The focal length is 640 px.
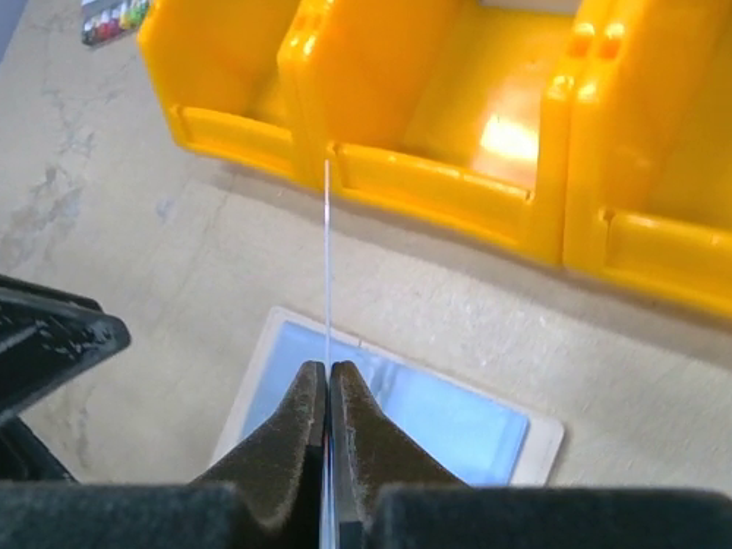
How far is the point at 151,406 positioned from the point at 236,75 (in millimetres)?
201

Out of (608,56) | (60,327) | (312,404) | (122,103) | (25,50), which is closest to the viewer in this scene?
(312,404)

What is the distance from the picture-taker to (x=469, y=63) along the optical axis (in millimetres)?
310

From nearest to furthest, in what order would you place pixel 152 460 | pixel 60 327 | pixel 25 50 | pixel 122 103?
pixel 60 327, pixel 152 460, pixel 122 103, pixel 25 50

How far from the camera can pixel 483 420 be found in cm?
25.9

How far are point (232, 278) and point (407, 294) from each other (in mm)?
115

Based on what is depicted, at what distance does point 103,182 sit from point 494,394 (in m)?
0.332

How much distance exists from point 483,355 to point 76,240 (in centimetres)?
32.4

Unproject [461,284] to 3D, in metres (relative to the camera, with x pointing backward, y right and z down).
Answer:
(-0.282, 0.042, 0.005)

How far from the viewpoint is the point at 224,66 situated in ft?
1.212

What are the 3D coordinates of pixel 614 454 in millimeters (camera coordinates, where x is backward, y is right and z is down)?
(-231, 90, 66)

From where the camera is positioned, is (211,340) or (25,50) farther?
(25,50)

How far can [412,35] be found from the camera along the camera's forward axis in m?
0.300

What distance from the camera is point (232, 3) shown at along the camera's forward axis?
36.1 cm

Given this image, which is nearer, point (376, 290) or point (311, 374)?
point (311, 374)

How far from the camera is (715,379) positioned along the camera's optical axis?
22.1 cm

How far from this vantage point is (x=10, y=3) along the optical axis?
631 mm

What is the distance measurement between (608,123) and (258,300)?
0.207m

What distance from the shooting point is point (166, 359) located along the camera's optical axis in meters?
0.370

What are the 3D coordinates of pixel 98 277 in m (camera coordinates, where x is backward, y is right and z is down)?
(-0.427, -0.183, 0.002)

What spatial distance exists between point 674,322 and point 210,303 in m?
0.239

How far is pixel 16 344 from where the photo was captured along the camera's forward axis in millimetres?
218

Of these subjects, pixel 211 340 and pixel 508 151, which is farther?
pixel 211 340
